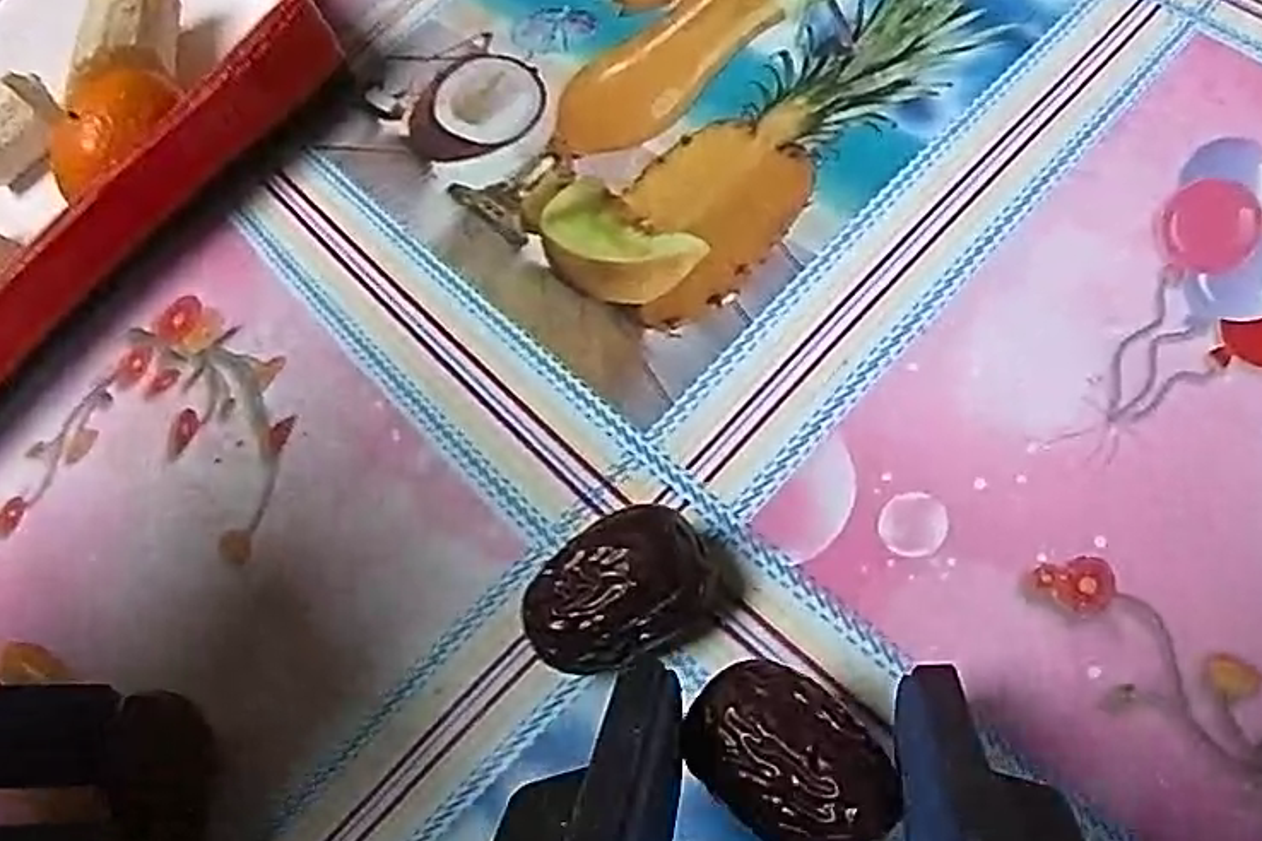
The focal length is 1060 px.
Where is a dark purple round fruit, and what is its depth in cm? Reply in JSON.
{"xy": [796, 763], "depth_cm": 12.0}
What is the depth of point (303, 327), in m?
0.187
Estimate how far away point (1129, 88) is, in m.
0.177
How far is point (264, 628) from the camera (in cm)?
16.0
